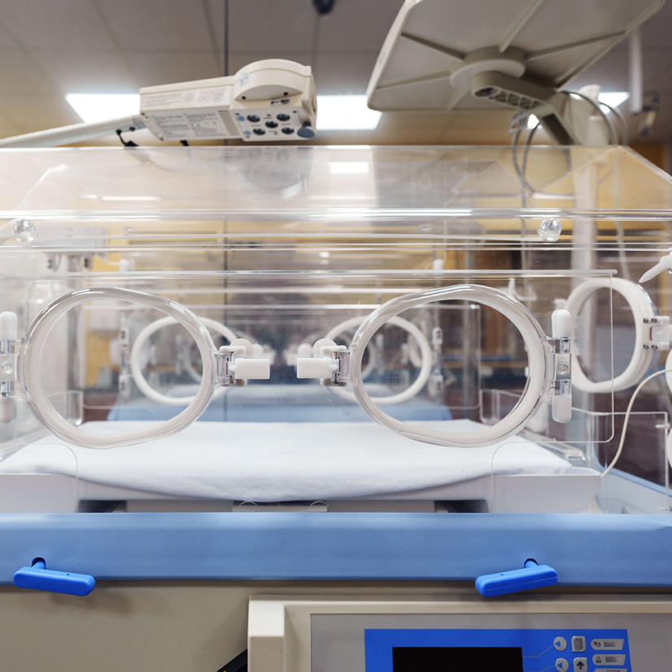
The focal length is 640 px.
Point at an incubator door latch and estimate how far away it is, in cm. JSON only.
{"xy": [562, 366], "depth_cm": 64.3}
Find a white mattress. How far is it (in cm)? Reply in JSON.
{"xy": [280, 460], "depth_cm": 71.1}
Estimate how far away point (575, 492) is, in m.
0.670
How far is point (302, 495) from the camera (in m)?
0.666
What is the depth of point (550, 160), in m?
0.914
